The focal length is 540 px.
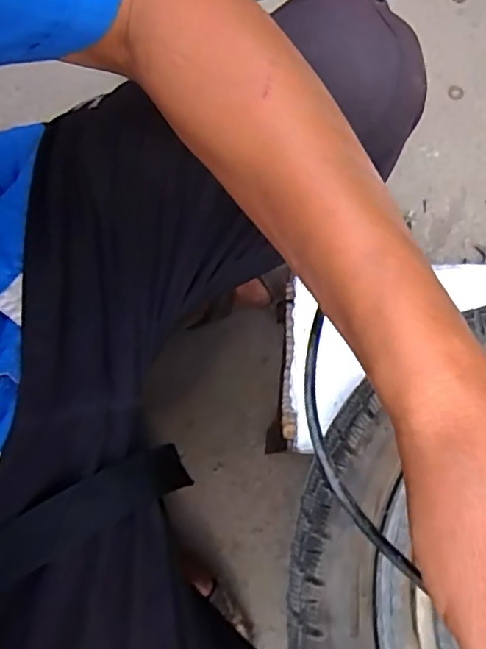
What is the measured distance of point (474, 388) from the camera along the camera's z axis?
0.604 feet

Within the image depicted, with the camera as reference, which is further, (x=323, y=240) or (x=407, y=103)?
(x=407, y=103)

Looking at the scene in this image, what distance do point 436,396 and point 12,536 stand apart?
0.957 feet

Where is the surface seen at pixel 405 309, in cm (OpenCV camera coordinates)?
(5.8, -0.8, 19.3)

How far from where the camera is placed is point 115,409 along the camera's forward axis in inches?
16.81

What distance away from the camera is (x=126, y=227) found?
41.3 centimetres

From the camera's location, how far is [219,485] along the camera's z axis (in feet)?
2.270

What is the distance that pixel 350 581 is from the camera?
1.203 feet

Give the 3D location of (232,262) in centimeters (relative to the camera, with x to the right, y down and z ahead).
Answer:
(-0.6, -5.3, 41.3)

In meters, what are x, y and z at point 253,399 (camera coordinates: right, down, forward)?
(0.018, 0.072, 0.693)

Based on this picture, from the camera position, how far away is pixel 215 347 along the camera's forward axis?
2.318ft

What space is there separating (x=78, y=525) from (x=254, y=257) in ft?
0.658

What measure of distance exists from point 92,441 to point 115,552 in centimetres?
6.7

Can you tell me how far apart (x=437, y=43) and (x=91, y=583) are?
29.59 inches

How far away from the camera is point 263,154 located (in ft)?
0.723

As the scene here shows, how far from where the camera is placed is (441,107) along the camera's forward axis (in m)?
0.696

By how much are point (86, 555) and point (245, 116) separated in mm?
293

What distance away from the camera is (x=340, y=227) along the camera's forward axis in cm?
20.4

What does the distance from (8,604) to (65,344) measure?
0.464 ft
